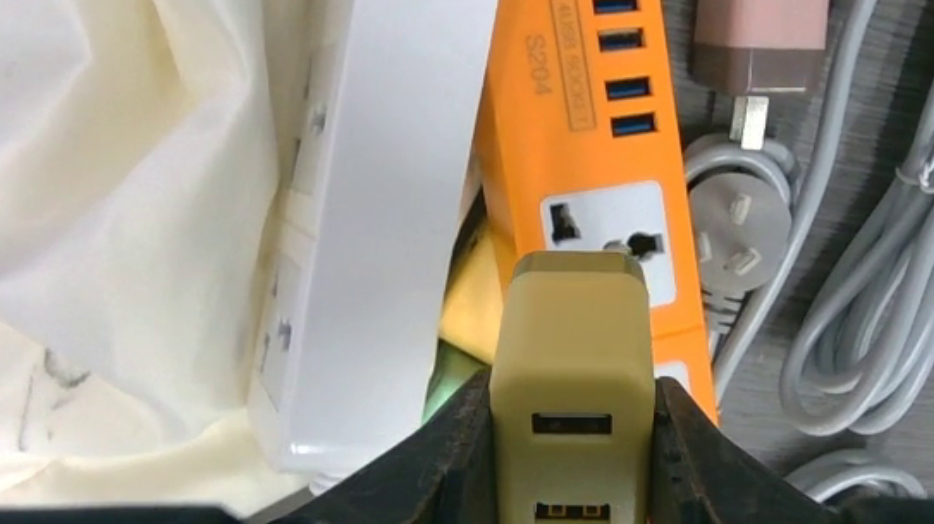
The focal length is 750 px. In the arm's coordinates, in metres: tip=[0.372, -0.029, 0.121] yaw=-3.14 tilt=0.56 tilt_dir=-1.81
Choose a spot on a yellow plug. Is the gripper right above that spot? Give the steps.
Yellow plug: pixel (573, 394)
Spot straight below the gripper: (568, 384)
Error right in the picture ~ -0.003 m
Error up in the picture ~ 0.015 m
Picture right, in the arm's axes = (cos(yaw), sin(yaw)) = (cos(-3.14), sin(-3.14)) = (-1.000, -0.002)
Picture up, in the arm's axes = (-sin(yaw), cos(yaw)) = (0.002, -1.000)
Move = error right * picture right + error up * picture up = -0.003 * (-1.000, -0.002) + 0.015 * (0.002, -1.000) = (0.003, -0.015) m
Target = tip + move = (0.372, -0.029) + (0.003, -0.015) = (0.375, -0.044) m
Length of the move = sqrt(0.003**2 + (-0.015)**2) = 0.015 m
Lined up (within 0.02 m)? 0.015 < 0.02, so yes
